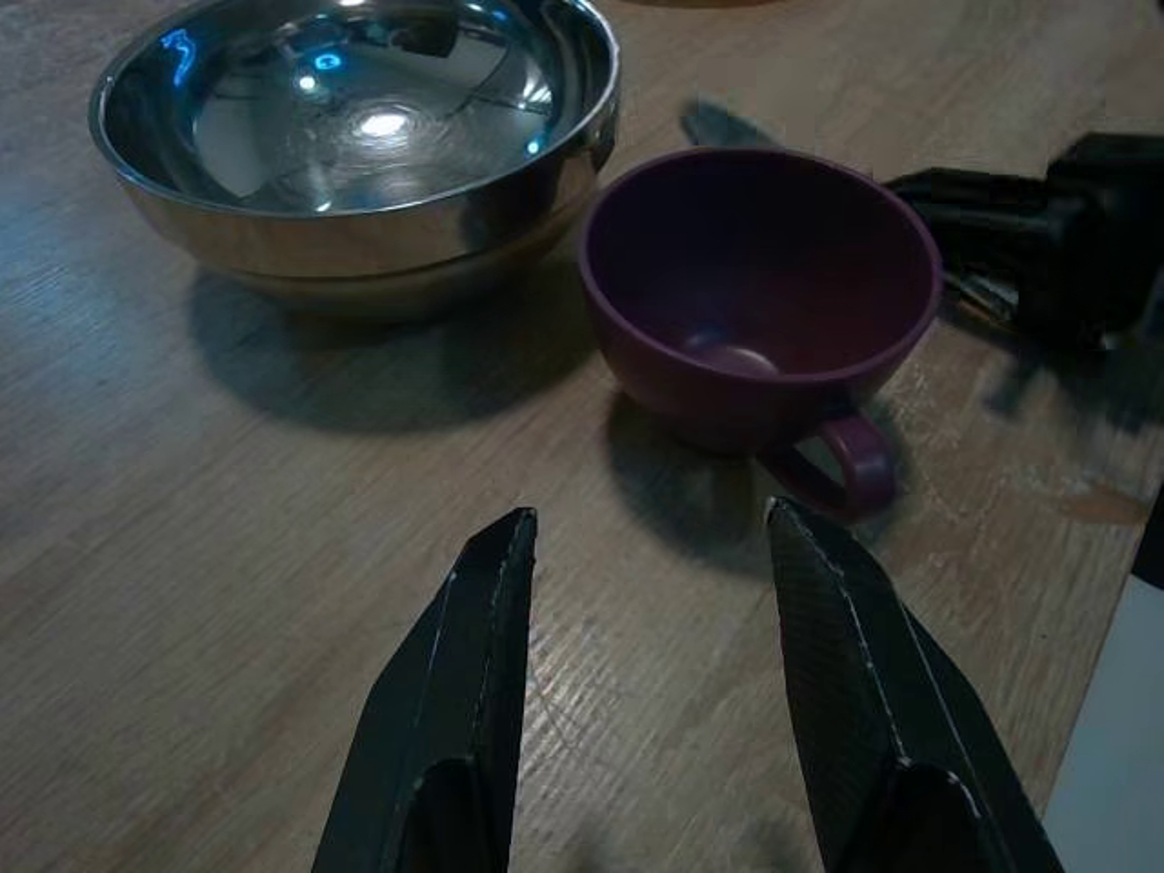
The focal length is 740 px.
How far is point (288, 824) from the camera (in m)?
0.198
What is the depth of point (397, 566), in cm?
24.3
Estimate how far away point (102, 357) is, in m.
0.290
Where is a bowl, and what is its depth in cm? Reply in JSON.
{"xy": [353, 155], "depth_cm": 32.8}
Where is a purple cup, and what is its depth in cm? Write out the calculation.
Position in the image: (766, 282)
Opposite edges: (718, 451), (786, 151)
Span in pixels = √((786 − 718)² + (451 − 151)²) = 308 px
Actual span ≈ 10.9 cm
Depth = focal length × actual span ÷ span in pixels = 740 × 10.9 ÷ 308 = 26.2 cm
